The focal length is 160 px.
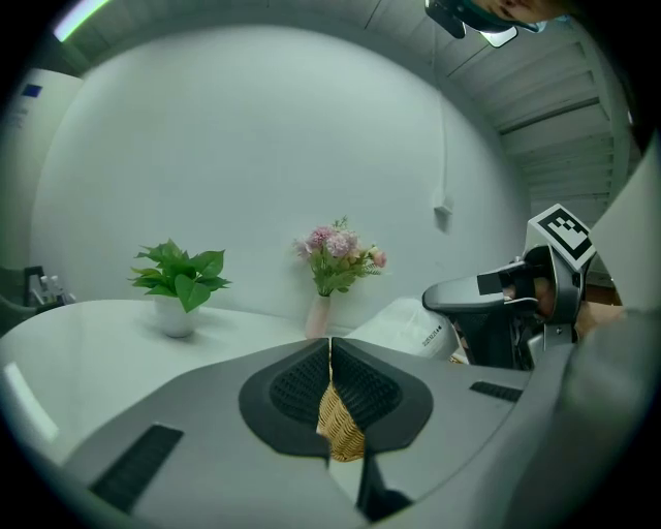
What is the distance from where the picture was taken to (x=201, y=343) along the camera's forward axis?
0.26 m

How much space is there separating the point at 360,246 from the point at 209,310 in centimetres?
49.0

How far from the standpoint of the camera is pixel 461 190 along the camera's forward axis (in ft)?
2.18

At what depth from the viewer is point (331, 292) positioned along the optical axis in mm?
435

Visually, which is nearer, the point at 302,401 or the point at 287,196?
the point at 302,401

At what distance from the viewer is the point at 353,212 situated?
20.47 inches

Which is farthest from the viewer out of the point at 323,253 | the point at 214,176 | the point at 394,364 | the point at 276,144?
the point at 276,144

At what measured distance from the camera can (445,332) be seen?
0.416 ft

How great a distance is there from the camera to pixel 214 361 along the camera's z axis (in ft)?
0.76

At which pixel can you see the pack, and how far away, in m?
[405,328], 0.147 m

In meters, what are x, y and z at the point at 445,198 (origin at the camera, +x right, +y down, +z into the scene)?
(0.514, -0.292, 0.578)

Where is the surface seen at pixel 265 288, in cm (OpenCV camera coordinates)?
(-20.7, 8.0, 47.4)

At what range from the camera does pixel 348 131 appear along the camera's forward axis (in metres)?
0.48

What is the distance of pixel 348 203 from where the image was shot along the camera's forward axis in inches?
20.18

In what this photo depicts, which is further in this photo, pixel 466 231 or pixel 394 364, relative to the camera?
pixel 466 231

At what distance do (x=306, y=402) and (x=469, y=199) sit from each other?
3.663 ft

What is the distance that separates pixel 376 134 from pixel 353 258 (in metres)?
0.54

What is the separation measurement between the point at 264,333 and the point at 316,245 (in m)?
0.28
